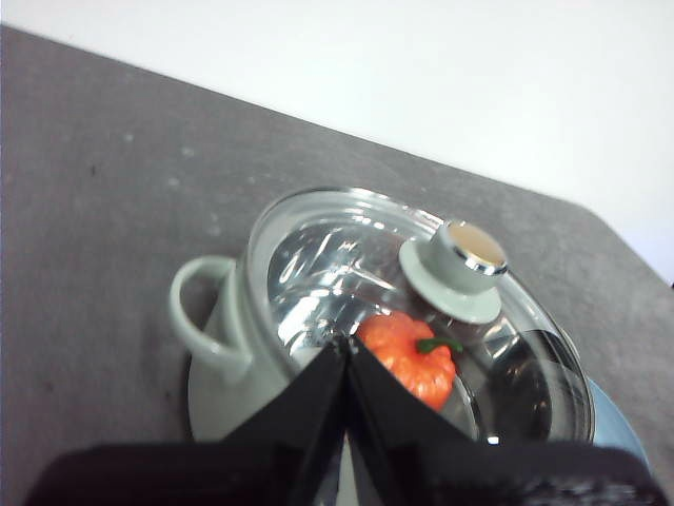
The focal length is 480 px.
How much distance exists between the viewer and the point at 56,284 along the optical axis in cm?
36.2

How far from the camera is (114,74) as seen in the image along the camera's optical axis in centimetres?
63.6

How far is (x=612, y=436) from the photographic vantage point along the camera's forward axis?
0.505 meters

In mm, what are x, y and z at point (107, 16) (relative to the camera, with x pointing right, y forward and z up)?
(-313, 634, 314)

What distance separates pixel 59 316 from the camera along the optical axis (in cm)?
34.3

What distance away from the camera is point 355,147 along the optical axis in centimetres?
81.7

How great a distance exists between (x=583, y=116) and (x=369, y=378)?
3.469 ft

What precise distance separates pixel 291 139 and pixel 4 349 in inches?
19.60

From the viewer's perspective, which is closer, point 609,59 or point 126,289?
point 126,289

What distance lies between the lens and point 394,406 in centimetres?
9.0

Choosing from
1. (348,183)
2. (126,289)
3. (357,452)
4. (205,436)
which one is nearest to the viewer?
(357,452)

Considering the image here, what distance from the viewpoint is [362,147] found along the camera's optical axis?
83.1 cm

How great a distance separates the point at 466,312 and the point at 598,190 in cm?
107.0

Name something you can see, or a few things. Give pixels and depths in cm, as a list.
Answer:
- orange pumpkin [411,359]: 31.9 cm

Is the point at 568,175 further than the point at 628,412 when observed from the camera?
Yes

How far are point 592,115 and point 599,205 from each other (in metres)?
0.297

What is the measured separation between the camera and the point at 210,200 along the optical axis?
524 mm

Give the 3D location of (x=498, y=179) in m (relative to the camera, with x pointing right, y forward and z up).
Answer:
(0.340, 1.060, 0.164)
